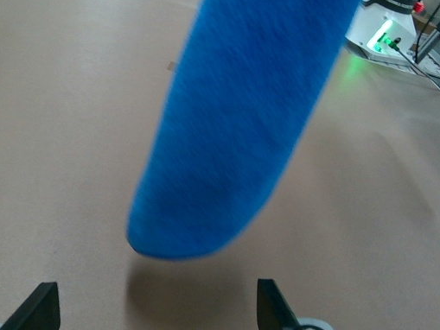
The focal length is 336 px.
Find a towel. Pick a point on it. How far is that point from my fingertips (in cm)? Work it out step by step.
Where the fingertips would meet: at (159, 287), depth ≈ 16.4 cm
Towel: at (247, 105), depth ≈ 19.3 cm
Forward = object depth − fingertip depth = 19.3 − 16.4 = 2.9 cm
Right of the fingertips ≈ 4.9 cm
Down from the fingertips ≈ -9.5 cm
Total distance = √(forward² + right² + down²) = √(2.9² + 4.9² + (-9.5)²) = 11.1 cm
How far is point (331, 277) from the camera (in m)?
0.372
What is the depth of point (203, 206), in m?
0.226
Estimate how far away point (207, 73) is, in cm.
19.2
